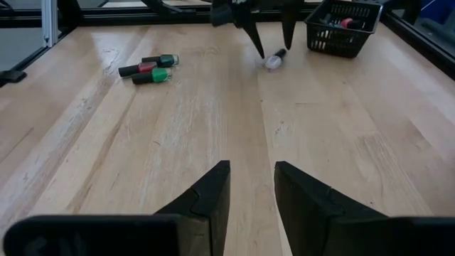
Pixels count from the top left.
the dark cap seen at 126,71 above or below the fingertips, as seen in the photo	above
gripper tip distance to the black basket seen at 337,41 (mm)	372
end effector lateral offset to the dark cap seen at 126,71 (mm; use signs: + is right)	-179
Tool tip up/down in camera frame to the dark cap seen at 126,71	up
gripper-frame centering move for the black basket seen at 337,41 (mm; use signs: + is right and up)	173, 59
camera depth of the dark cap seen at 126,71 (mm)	374
